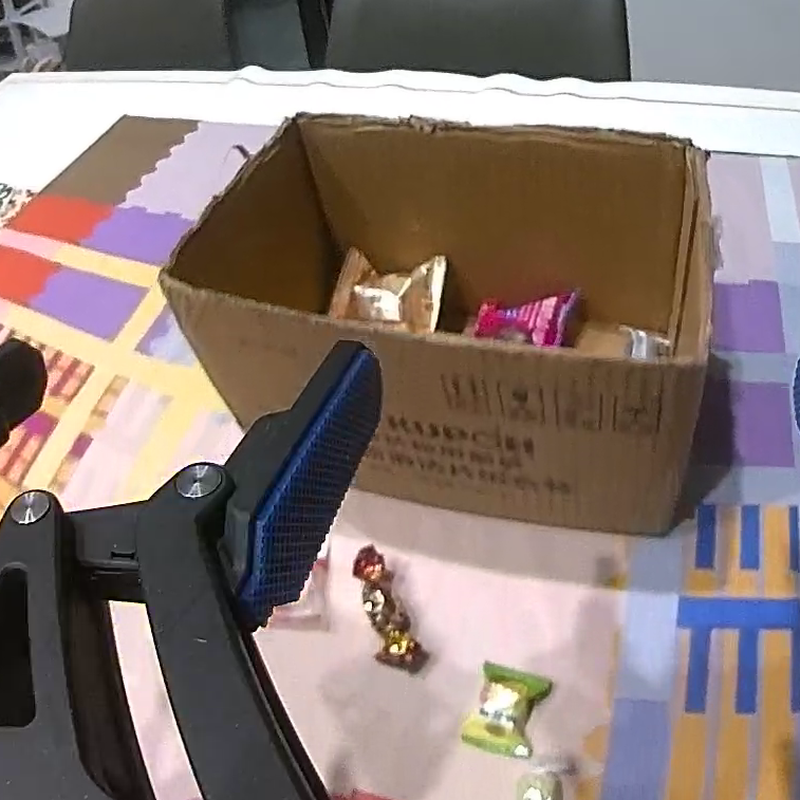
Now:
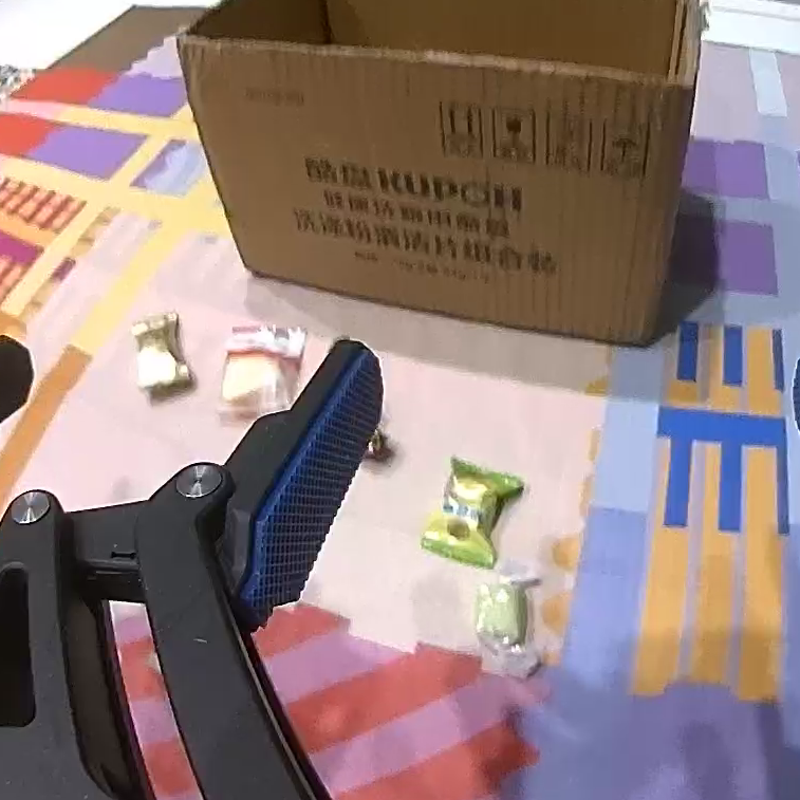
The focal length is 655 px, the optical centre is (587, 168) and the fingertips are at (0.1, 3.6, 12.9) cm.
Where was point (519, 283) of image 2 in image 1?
[536, 498]
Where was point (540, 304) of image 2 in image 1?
[559, 510]
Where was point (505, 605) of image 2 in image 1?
[542, 793]
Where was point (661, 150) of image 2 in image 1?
[674, 414]
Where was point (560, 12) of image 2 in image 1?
[561, 193]
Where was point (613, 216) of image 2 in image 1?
[628, 459]
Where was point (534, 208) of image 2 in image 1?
[547, 452]
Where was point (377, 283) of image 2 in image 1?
[394, 487]
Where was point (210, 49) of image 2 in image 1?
[195, 297]
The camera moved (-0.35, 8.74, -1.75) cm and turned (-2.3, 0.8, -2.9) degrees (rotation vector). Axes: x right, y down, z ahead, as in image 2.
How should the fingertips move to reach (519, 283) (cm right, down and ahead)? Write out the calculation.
Match in image 1: (536, 498)
Lens distortion: too large to triangulate
Depth ≈ 29.9 cm
Right of the camera ≈ -3.2 cm
Down from the camera ≈ 5.4 cm
Offset = (right, down, depth) − fingertips = (-3.2, 5.4, 29.9) − (0.1, 3.6, 12.9) = (-3.3, 1.8, 17.0) cm
Is that point where the fingertips would close? no
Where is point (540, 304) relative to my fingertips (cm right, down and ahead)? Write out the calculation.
Match in image 1: (559, 510)
Lens distortion: too large to triangulate
Depth ≈ 30.6 cm
Right of the camera = (x − centre x) × depth / focal length = (540 − 587) × 30.6 / 655 = -2.2 cm
Down from the camera = (y − centre y) × depth / focal length = (304 − 168) × 30.6 / 655 = 6.4 cm
Offset = (right, down, depth) − fingertips = (-2.2, 6.4, 30.6) − (0.1, 3.6, 12.9) = (-2.3, 2.8, 17.7) cm
Is that point where the fingertips would close? no
